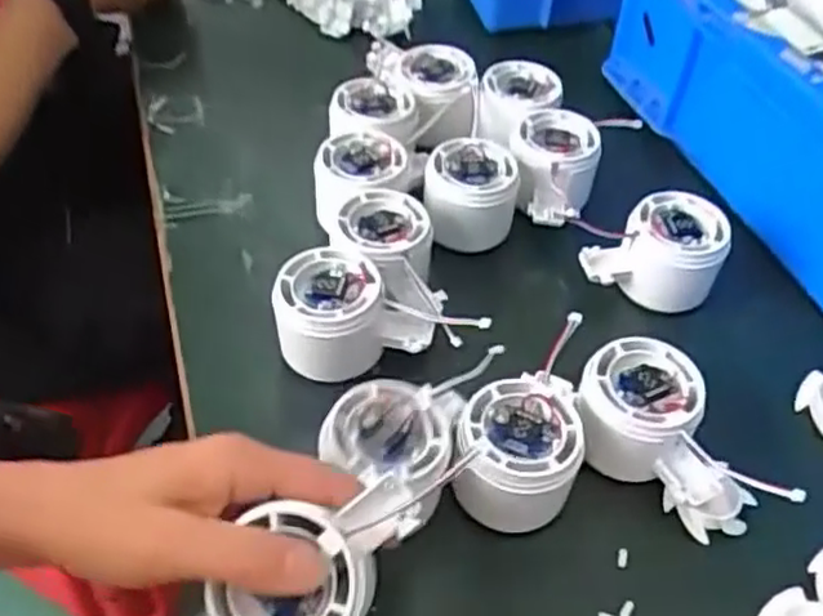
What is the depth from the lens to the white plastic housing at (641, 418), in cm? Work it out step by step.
Edges: (641, 336), (641, 483)
Real size parallel to the image plane ~ 7.4 cm
Size in the image = 483 - 336 = 147 px
Focal length ~ 830 px
Distance = focal length * real size / size in the image = 830 * 7.4 / 147 = 41.8 cm
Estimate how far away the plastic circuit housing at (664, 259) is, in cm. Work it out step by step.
Edges: (582, 247), (699, 306)
Real size parallel to the image plane ~ 7.9 cm
Size in the image = sqrt((699 - 582)**2 + (306 - 247)**2) = 131 px
Distance = focal length * real size / size in the image = 830 * 7.9 / 131 = 50.1 cm
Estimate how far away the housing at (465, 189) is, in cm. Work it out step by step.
Edges: (471, 137), (471, 253)
Real size parallel to the image plane ~ 7.4 cm
Size in the image = 253 - 137 = 116 px
Distance = focal length * real size / size in the image = 830 * 7.4 / 116 = 52.9 cm
